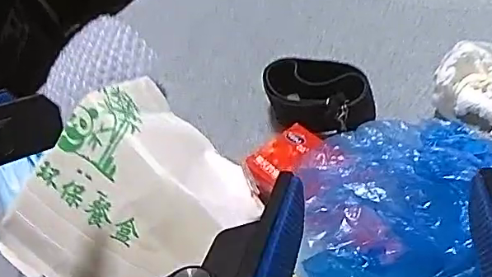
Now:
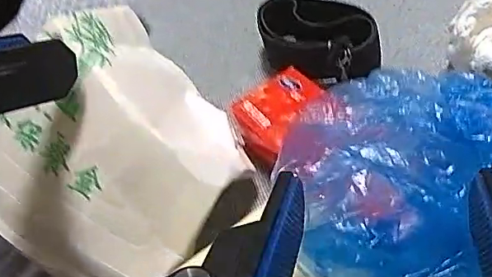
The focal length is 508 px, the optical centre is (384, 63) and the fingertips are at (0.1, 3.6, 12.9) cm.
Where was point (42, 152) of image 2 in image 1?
[86, 208]
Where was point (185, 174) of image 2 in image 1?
[209, 220]
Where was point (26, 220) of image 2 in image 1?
[78, 269]
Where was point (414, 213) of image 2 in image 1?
[397, 241]
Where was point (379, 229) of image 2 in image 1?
[369, 255]
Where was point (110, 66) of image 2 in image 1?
[139, 132]
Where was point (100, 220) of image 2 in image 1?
[140, 264]
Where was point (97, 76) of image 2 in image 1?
[129, 141]
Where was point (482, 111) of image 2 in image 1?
[453, 155]
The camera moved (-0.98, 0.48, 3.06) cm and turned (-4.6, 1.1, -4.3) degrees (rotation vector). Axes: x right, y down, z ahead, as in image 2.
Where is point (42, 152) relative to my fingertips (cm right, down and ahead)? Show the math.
Match in image 1: (86, 208)
Lens distortion: too large to triangulate
Estimated depth ≈ 14.0 cm
Right of the camera ≈ -11.5 cm
Down from the camera ≈ 3.0 cm
Offset = (right, down, depth) − fingertips = (-11.5, 3.0, 14.0) − (0.1, 3.6, 12.9) = (-11.6, -0.6, 1.1) cm
Would the fingertips close on that exact spot? no
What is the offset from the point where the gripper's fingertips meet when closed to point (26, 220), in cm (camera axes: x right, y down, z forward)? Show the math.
Match in image 1: (78, 269)
Lens distortion: too large to triangulate
Estimated depth ≈ 13.7 cm
Right of the camera ≈ -12.4 cm
Down from the camera ≈ 5.4 cm
Offset = (right, down, depth) − fingertips = (-12.4, 5.4, 13.7) − (0.1, 3.6, 12.9) = (-12.5, 1.8, 0.8) cm
Would the fingertips close on that exact spot? no
